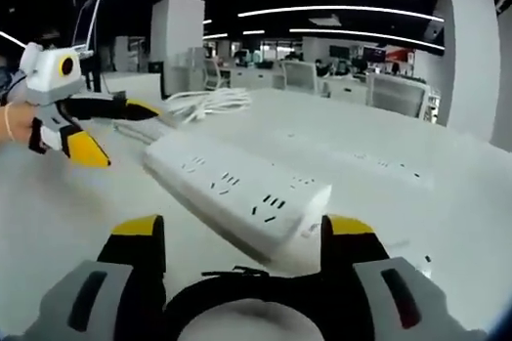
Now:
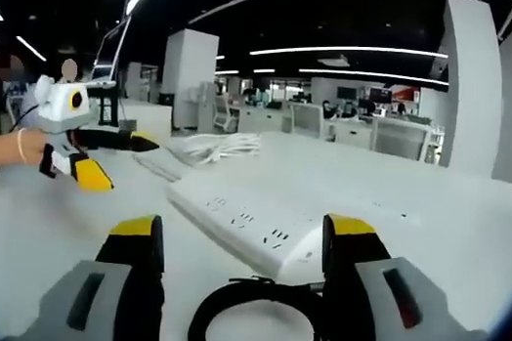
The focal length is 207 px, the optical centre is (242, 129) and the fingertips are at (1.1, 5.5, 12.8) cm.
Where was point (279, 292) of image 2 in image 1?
[273, 287]
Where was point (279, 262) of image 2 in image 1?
[273, 237]
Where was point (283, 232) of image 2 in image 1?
[278, 198]
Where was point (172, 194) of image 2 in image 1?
[146, 157]
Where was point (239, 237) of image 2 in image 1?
[222, 206]
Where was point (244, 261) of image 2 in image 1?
[229, 237]
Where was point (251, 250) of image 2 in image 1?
[237, 222]
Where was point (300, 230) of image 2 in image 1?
[299, 195]
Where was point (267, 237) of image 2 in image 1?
[257, 207]
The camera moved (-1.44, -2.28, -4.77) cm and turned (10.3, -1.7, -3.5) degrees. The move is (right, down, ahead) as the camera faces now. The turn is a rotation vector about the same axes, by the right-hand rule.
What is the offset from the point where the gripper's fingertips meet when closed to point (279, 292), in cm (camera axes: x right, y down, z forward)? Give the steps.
Same point in image 1: (273, 287)
Lens distortion: too large to triangulate
Estimated depth ≈ 12.0 cm
Right of the camera ≈ 2.8 cm
Down from the camera ≈ 12.4 cm
Offset = (right, down, depth) − fingertips = (2.8, 12.4, 12.0) − (1.1, 5.5, 12.8) = (1.7, 6.9, -0.8) cm
Between the fingers? no
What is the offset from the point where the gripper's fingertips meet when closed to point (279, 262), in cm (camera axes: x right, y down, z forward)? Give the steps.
Same point in image 1: (273, 237)
Lens distortion: too large to triangulate
Estimated depth ≈ 15.9 cm
Right of the camera ≈ 3.4 cm
Down from the camera ≈ 12.1 cm
Offset = (right, down, depth) − fingertips = (3.4, 12.1, 15.9) − (1.1, 5.5, 12.8) = (2.3, 6.6, 3.1) cm
Between the fingers? no
